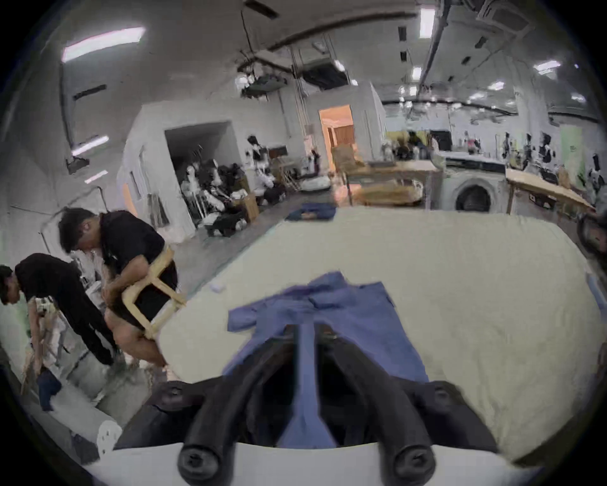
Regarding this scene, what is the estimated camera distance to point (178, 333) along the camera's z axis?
16.48 inches

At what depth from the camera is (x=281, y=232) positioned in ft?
2.95

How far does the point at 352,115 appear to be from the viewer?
477.3 centimetres

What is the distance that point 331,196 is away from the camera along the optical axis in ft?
11.17

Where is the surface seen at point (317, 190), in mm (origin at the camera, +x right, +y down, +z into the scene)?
(319, -1213, 4027)

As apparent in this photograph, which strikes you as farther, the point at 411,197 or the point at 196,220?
the point at 196,220

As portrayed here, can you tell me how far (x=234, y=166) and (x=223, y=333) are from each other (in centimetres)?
429.0

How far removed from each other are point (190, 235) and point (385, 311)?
12.749 ft

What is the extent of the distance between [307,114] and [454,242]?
21.159ft

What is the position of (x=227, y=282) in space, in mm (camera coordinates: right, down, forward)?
(-279, 143, 611)

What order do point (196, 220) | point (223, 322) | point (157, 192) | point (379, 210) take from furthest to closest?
1. point (196, 220)
2. point (157, 192)
3. point (379, 210)
4. point (223, 322)

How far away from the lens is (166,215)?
3.10 m

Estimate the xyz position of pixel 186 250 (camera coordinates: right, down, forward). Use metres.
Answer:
(-2.027, 0.112, 2.673)

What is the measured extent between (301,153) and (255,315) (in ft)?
19.86

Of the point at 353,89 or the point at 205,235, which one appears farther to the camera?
the point at 353,89

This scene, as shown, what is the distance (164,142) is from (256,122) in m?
2.86

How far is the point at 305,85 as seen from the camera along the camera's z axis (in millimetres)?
4640

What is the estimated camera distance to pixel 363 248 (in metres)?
0.64

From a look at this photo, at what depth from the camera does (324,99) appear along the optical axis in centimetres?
478.7

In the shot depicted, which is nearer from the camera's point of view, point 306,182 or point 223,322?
point 223,322

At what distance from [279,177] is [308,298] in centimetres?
441.9

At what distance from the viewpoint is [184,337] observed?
15.97 inches

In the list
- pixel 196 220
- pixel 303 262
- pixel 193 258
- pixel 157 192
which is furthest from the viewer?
pixel 196 220
